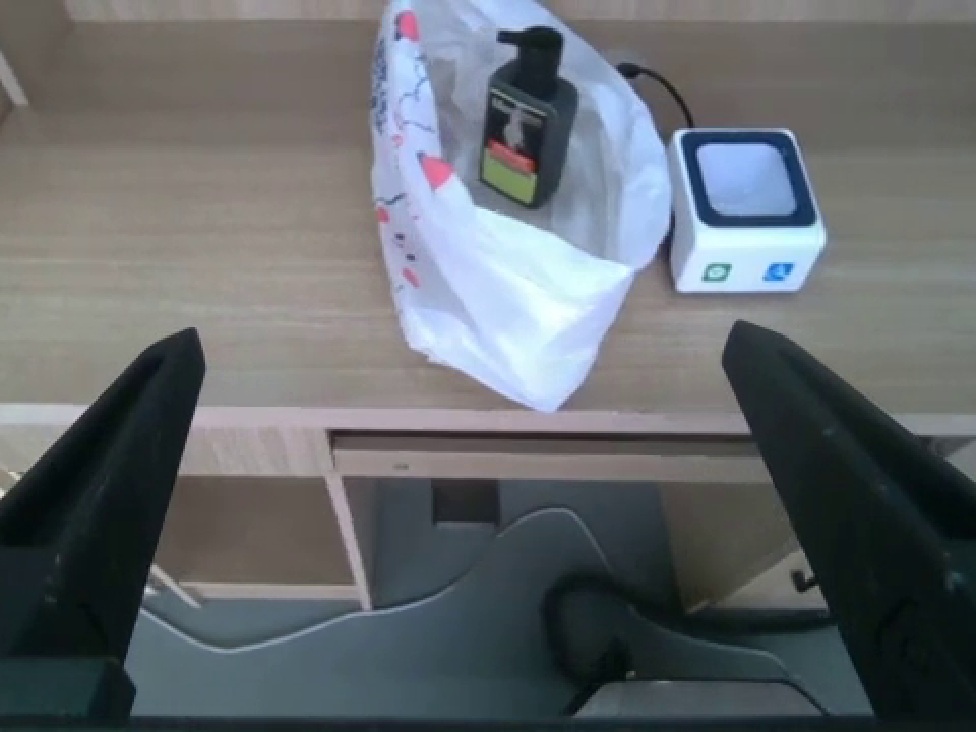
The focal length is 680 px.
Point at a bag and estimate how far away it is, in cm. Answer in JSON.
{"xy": [509, 275], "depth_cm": 37.4}
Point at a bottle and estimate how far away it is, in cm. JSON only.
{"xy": [531, 110], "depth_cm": 47.3}
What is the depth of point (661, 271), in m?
0.51
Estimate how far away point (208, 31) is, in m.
0.68
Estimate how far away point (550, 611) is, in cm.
103.8
